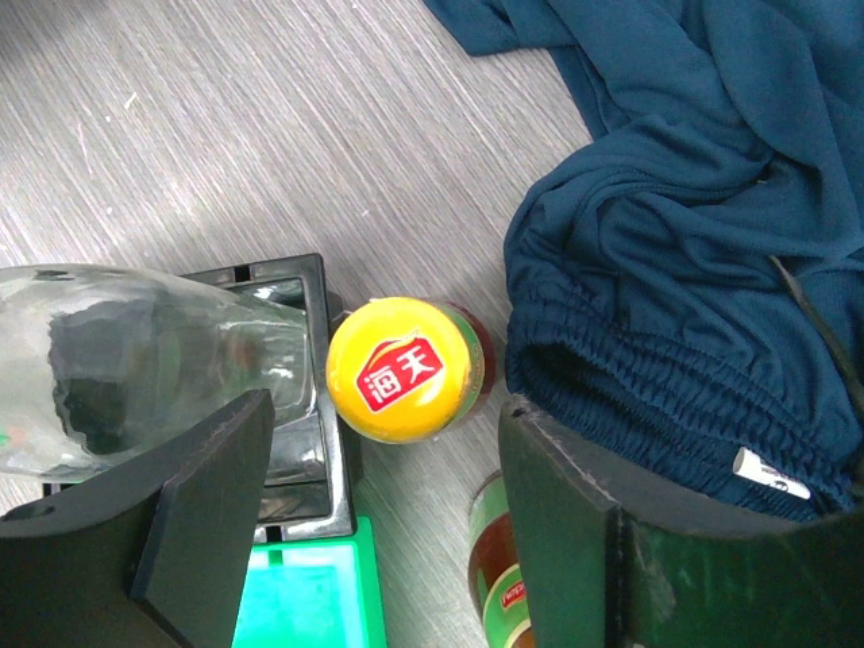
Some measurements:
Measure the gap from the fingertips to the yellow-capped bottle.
2.4 centimetres.
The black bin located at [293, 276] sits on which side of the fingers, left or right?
Left.
